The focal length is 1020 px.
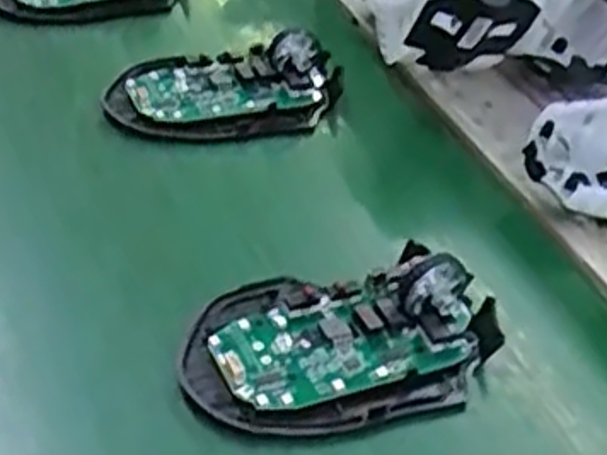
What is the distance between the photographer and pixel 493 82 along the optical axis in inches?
20.79

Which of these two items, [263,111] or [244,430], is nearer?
[244,430]

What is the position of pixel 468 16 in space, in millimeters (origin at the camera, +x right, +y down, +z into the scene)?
(74, -95, 463)

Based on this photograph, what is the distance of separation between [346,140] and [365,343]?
16.1cm

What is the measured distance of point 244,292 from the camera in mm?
378

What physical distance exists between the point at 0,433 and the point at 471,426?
156 millimetres

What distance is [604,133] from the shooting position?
0.461 meters

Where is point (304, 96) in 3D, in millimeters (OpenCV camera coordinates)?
(0, -62, 484)

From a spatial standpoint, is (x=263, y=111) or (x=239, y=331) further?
(x=263, y=111)

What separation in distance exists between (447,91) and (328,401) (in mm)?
230

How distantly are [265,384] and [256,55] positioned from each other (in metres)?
0.209

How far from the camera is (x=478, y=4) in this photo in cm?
45.5

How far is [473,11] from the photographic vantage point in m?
0.460

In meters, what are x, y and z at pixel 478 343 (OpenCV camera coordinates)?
(0.063, 0.042, 0.370)

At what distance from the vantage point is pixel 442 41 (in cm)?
48.3

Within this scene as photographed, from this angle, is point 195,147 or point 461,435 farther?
point 195,147

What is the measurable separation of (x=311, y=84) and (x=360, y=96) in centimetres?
6.3

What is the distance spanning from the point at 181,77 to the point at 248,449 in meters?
0.212

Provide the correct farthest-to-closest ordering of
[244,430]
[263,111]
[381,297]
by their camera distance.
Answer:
[263,111]
[381,297]
[244,430]

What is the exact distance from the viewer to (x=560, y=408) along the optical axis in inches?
14.03

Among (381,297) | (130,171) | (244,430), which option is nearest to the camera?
(244,430)

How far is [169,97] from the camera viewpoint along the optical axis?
46.5 centimetres

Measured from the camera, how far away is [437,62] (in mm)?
496
